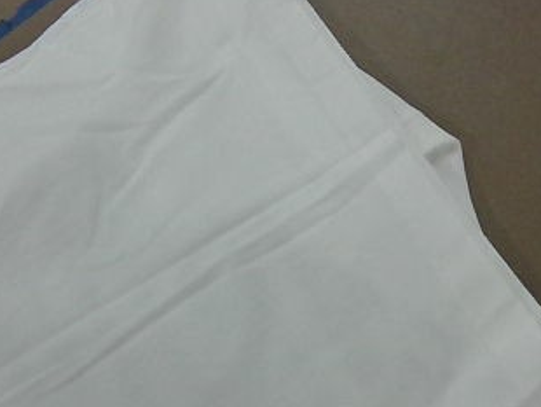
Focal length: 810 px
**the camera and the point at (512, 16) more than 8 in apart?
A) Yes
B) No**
A

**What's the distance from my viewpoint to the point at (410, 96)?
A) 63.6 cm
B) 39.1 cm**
B

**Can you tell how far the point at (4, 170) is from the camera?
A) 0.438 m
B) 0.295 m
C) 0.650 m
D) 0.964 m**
A

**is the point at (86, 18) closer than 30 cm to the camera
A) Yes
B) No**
B

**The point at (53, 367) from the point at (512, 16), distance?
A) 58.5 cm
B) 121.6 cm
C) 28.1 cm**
C

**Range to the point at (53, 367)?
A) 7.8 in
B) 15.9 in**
B

